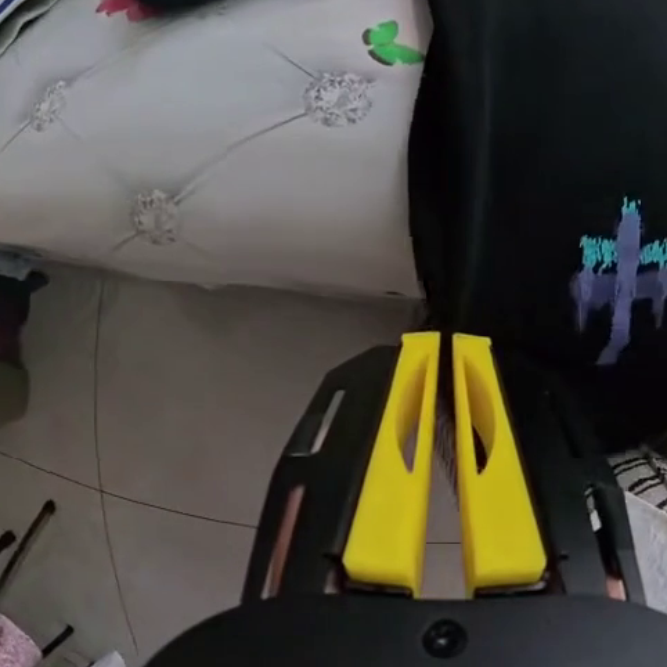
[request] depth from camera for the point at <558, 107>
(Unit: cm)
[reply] 16.0 cm
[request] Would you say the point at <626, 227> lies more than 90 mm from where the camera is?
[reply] yes
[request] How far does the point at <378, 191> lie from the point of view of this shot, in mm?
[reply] 188 mm
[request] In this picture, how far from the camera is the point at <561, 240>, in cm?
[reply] 17.3 cm
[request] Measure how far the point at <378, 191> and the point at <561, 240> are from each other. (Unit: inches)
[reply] 3.9 in
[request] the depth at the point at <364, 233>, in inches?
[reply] 7.9 in
